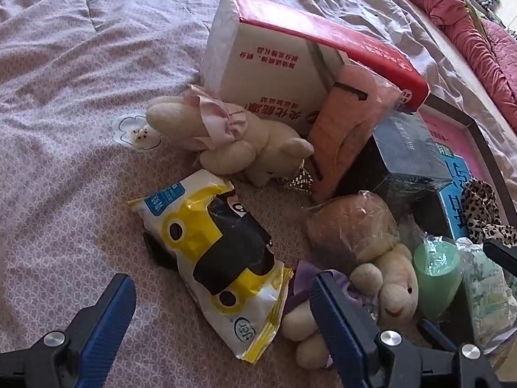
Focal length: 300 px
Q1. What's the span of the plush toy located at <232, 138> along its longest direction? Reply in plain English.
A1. 95 millimetres end to end.

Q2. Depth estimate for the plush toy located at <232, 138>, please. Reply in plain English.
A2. Approximately 161 millimetres.

